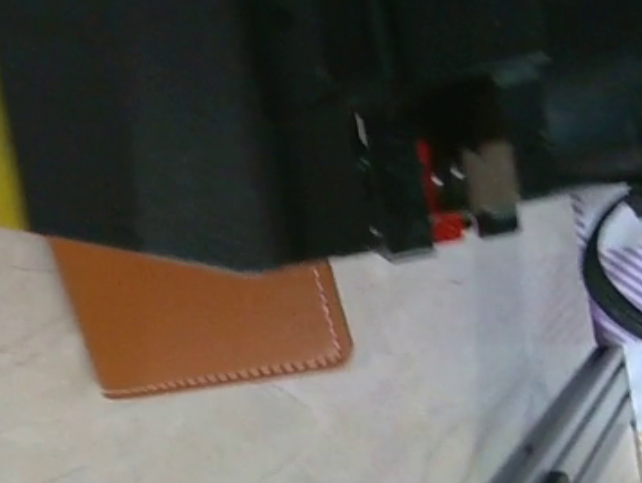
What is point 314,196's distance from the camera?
0.095m

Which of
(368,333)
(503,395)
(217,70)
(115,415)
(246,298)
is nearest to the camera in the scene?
(217,70)

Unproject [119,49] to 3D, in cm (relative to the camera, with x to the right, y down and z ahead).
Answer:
(-2.6, -2.4, 8.9)

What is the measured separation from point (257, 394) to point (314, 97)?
18.1 centimetres

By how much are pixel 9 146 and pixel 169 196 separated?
2.3 cm

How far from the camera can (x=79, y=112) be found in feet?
0.293

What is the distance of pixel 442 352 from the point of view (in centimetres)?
38.4

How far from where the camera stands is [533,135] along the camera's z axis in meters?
0.103

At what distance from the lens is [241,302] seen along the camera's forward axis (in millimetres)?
174

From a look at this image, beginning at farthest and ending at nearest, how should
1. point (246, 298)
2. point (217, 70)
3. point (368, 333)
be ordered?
point (368, 333) > point (246, 298) > point (217, 70)

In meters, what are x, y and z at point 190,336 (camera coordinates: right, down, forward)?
(-0.034, 0.025, 0.181)

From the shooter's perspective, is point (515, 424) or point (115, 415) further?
point (515, 424)

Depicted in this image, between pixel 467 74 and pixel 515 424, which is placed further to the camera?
pixel 515 424

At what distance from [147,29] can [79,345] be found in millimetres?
130

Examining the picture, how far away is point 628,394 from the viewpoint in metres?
0.678

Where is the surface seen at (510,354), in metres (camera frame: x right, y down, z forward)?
(0.118, 0.072, 0.459)

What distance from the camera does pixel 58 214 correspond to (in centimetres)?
9.1

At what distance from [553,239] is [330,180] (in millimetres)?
488

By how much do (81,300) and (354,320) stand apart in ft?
0.501

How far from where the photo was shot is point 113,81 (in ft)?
0.291

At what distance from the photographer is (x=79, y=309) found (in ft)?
0.623

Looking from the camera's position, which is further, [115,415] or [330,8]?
[115,415]
